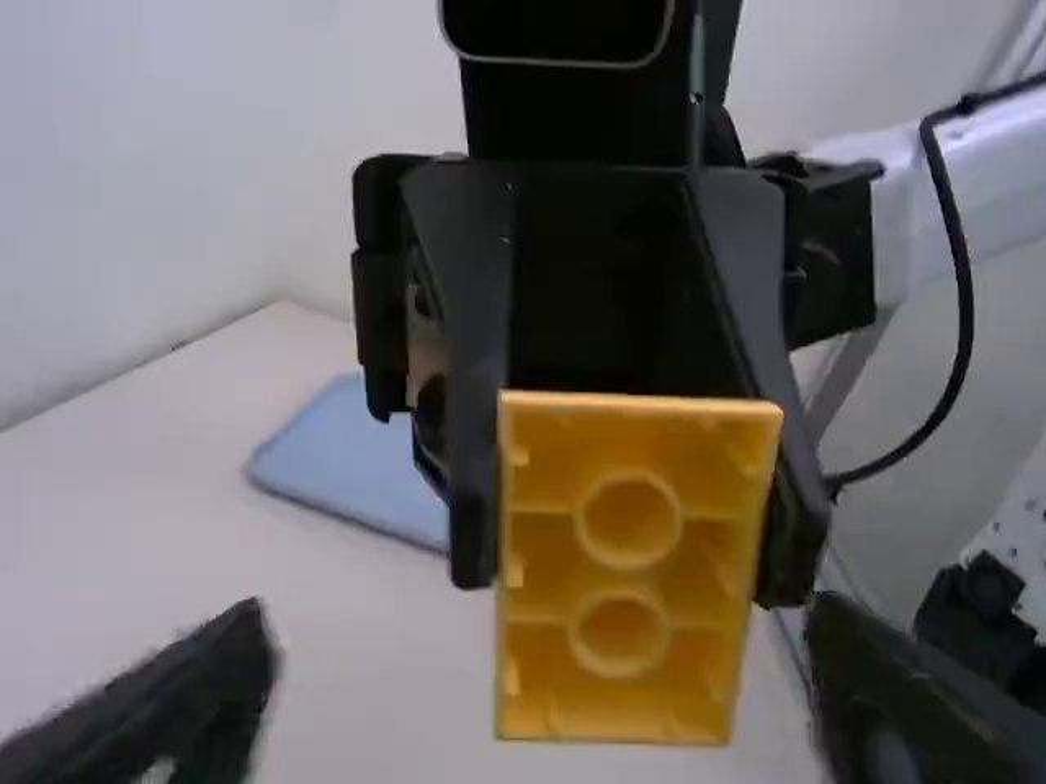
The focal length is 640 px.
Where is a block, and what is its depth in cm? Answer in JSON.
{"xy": [630, 572], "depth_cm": 6.9}
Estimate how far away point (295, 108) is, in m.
0.781
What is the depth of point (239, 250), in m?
0.782
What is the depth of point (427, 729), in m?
0.387
